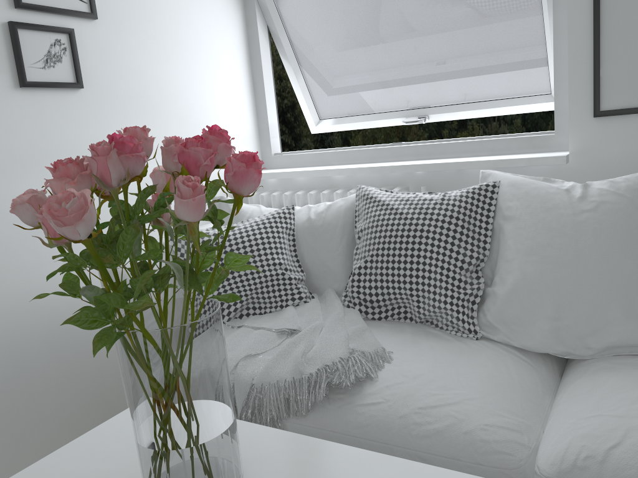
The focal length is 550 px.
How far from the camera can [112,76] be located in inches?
78.5

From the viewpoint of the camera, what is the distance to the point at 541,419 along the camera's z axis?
1292 millimetres

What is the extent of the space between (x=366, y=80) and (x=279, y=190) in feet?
2.29

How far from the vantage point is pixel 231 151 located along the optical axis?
0.87 metres

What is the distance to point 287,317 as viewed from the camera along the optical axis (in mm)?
1762

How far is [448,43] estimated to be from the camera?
94.9 inches

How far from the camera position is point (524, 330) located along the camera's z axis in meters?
1.52

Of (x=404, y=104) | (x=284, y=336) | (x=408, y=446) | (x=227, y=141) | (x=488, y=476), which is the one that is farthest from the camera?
(x=404, y=104)

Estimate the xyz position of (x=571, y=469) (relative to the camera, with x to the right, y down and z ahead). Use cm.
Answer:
(49, 45, 108)

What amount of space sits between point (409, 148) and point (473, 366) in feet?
3.86

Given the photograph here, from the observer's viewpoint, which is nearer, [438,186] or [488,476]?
[488,476]

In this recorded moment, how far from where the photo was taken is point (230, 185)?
790 millimetres

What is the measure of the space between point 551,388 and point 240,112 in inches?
71.8

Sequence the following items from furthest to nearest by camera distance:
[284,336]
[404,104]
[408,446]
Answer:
[404,104] > [284,336] > [408,446]

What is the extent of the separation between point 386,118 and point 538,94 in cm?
72

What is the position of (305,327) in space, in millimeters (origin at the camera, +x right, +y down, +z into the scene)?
(-41, 270, 1678)

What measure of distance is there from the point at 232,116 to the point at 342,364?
1515 mm

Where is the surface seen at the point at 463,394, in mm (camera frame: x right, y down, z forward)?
(341, 366, 1300)

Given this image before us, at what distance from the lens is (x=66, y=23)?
1837 millimetres

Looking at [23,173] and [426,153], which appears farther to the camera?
[426,153]

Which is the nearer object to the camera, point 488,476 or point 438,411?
point 488,476

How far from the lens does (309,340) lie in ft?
5.08

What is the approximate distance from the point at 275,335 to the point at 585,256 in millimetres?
898
